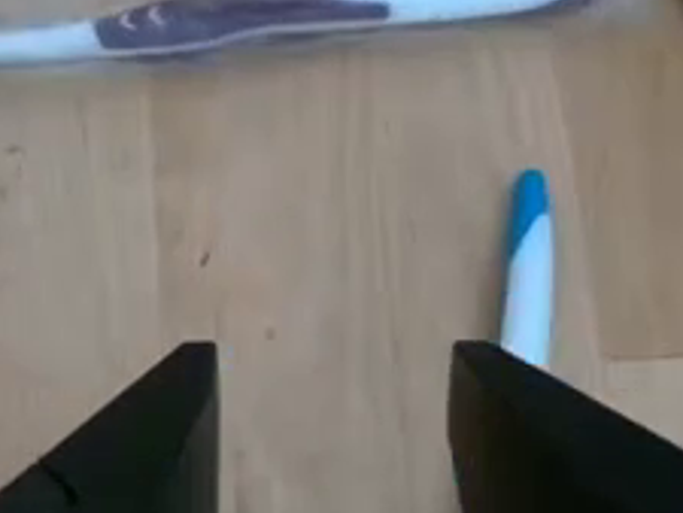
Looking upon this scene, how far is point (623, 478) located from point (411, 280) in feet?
0.41

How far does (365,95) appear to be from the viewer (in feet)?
0.68

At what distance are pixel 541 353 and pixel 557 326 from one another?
1.2cm

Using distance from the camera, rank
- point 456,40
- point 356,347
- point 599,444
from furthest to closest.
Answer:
point 456,40 → point 356,347 → point 599,444

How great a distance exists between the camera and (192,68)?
0.20 meters

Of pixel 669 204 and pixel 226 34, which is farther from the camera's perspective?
pixel 669 204

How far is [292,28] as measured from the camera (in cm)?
20.2

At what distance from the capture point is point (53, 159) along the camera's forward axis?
18.0 centimetres

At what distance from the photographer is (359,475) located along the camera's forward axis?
186 millimetres

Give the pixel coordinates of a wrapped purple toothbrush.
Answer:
(177, 10)

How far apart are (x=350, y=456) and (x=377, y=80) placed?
0.258ft

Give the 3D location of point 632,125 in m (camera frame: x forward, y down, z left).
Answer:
(0.230, -0.030, -0.065)

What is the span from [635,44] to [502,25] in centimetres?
3.5

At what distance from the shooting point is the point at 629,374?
0.21m

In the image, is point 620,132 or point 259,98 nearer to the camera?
point 259,98

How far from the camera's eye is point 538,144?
0.721 ft

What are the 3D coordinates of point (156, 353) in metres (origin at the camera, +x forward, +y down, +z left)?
(0.178, 0.018, 0.034)

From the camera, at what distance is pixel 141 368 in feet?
0.58
